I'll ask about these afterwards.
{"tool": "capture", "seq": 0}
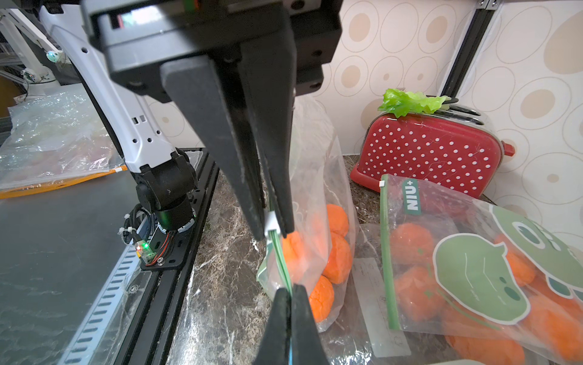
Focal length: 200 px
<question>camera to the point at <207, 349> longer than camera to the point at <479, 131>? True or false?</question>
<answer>False</answer>
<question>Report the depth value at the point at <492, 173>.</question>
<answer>0.383 meters</answer>
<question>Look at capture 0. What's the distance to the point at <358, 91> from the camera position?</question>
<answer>0.633 meters</answer>
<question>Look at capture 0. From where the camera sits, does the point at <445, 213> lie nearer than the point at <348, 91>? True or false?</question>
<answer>True</answer>
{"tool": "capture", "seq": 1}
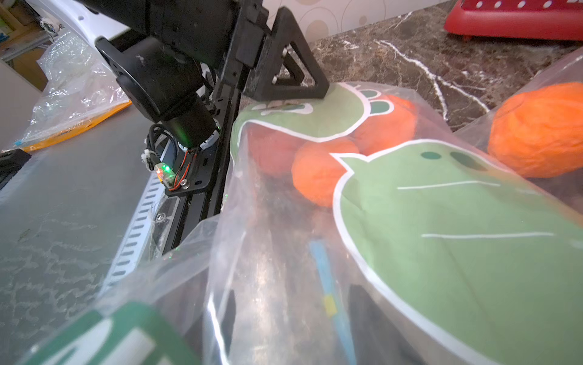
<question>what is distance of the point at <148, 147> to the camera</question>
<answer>0.319 meters</answer>
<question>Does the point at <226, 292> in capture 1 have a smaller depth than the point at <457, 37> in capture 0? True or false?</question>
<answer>True</answer>
